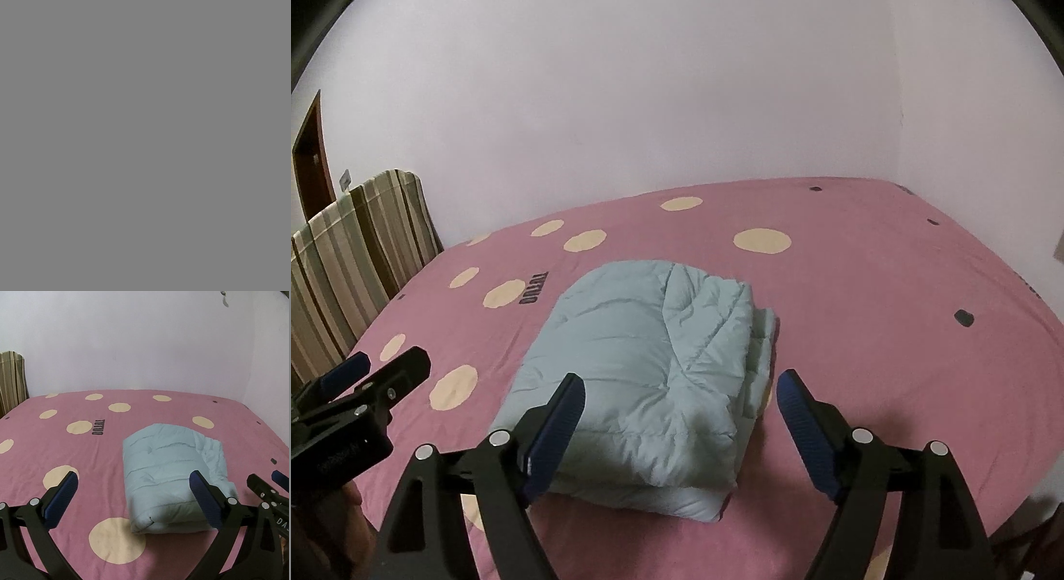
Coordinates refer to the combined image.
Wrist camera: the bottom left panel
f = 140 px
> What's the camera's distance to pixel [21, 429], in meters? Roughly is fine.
About 0.45 m
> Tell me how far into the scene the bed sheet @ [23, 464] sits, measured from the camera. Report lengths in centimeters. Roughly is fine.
About 30 cm
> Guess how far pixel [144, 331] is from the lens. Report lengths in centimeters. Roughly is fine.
About 66 cm
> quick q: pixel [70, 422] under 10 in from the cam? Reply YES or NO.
NO
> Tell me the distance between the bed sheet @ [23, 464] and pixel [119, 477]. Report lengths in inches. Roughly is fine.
About 13 in
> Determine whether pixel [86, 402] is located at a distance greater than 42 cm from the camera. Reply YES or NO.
YES
